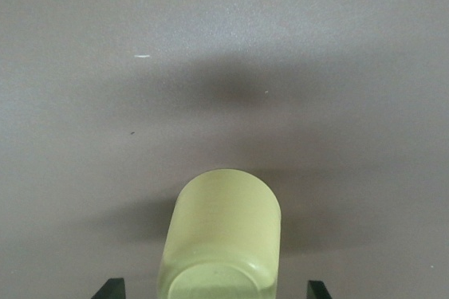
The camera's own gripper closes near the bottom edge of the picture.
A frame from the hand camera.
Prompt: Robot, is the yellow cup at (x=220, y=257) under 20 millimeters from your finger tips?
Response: no

